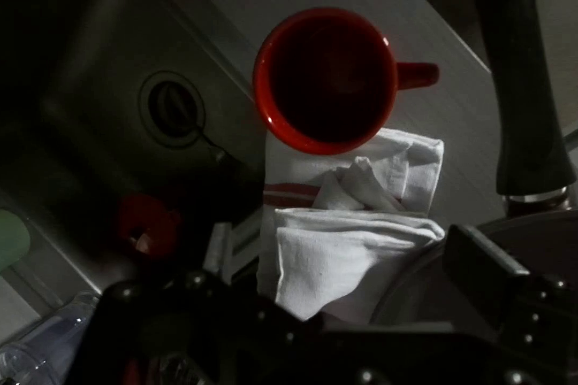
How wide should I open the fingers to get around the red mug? I'd estimate 3.7 in.
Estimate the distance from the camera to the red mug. Around 11.2 in.
